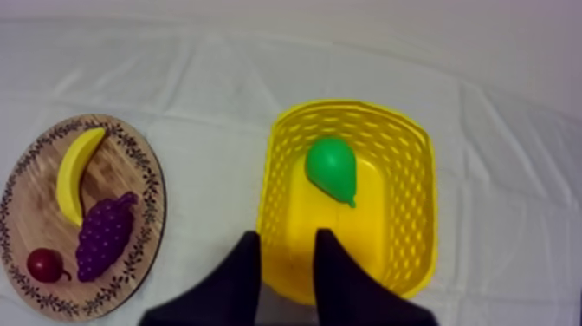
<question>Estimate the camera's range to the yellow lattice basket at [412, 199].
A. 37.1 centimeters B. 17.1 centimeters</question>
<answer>A</answer>
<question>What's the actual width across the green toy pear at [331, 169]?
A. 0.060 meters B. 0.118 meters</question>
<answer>A</answer>
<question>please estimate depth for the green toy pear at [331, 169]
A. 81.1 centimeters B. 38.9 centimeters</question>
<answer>B</answer>
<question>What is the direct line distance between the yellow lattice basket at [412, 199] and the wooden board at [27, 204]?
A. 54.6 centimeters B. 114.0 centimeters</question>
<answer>A</answer>
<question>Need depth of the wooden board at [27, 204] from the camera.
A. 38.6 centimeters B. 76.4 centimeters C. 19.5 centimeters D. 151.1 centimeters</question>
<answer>A</answer>
